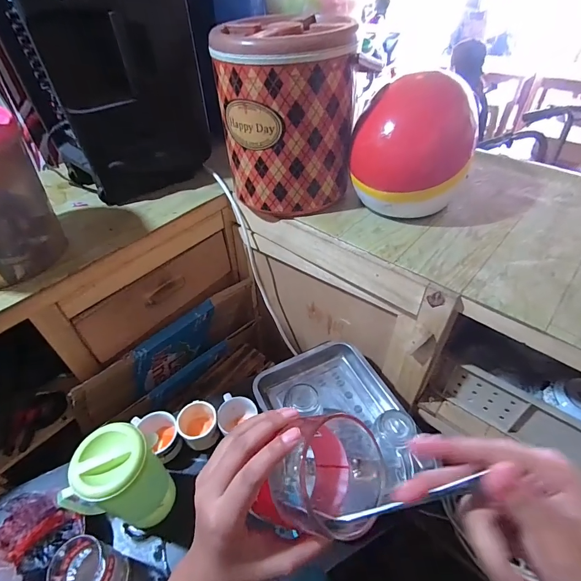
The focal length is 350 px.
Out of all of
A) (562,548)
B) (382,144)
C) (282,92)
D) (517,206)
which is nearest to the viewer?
(562,548)

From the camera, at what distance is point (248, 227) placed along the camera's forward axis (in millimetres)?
889

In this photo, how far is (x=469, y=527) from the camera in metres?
0.211

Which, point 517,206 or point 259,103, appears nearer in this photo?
point 259,103

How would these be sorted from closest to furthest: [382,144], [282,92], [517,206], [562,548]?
[562,548]
[282,92]
[382,144]
[517,206]

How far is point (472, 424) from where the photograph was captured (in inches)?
30.44

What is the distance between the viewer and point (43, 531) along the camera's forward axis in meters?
0.588

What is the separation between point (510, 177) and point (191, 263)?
2.655 ft

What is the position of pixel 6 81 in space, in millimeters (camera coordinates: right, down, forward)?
(-854, -629, 1058)

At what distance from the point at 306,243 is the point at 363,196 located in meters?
0.151

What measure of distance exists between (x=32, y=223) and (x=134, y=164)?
273mm

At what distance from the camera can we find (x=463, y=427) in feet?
2.544

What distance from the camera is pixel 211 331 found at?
1134 mm

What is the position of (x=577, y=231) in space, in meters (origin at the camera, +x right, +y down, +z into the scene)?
(0.559, -0.114, 0.712)

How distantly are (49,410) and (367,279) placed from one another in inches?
31.23

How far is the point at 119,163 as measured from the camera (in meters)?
0.808

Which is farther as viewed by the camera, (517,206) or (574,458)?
(517,206)

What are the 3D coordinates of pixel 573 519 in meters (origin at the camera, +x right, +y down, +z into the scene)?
(0.148, 0.120, 0.188)

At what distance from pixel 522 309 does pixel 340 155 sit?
0.437 m

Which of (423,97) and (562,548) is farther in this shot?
(423,97)

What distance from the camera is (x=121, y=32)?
66.9 cm

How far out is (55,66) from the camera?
2.188ft

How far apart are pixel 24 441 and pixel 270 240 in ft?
2.382
